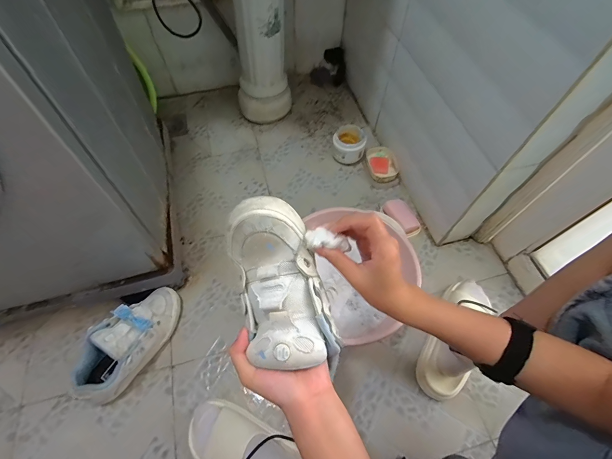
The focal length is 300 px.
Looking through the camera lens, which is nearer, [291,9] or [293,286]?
[293,286]

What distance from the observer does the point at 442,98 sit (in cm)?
67.6

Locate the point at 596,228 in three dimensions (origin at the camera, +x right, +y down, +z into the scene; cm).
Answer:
(56.7, -0.2, 58.9)

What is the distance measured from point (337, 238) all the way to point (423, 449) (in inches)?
21.42

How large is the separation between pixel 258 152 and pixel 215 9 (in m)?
0.434

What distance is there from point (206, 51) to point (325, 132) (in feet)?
1.690

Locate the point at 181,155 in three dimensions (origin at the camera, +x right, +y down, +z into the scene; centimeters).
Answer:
(-42.2, -25.0, 102.2)

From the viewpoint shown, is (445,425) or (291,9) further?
(291,9)

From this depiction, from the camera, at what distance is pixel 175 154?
1.027 metres

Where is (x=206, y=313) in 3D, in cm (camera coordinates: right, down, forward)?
(-23.7, 19.9, 71.9)

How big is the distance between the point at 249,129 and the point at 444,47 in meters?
0.645

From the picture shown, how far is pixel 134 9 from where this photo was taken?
891 millimetres

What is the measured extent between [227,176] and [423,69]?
622 mm

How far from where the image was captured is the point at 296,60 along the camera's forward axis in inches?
48.13

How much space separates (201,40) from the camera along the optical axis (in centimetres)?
104.4

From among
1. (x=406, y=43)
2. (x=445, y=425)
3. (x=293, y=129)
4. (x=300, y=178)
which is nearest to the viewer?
(x=445, y=425)

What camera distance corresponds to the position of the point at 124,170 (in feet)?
1.751

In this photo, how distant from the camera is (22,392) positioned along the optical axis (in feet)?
2.105

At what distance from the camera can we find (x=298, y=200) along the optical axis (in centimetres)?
93.5

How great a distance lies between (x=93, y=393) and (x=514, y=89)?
91.5cm

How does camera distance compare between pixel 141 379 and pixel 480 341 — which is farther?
pixel 141 379

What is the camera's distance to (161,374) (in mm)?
663

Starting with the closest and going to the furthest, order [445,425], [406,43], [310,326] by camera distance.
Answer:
1. [310,326]
2. [445,425]
3. [406,43]
